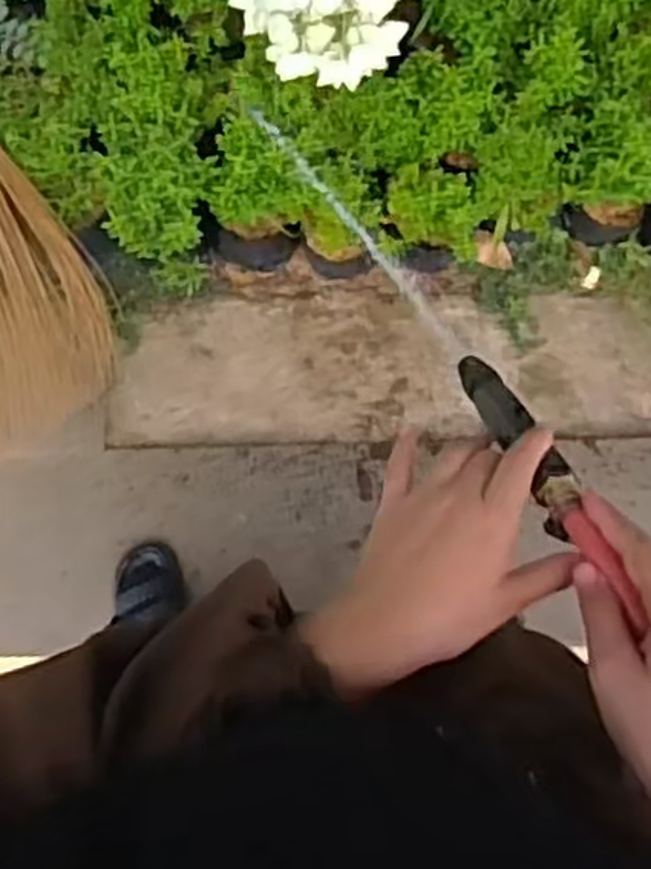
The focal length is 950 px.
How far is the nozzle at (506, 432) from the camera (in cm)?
54.7
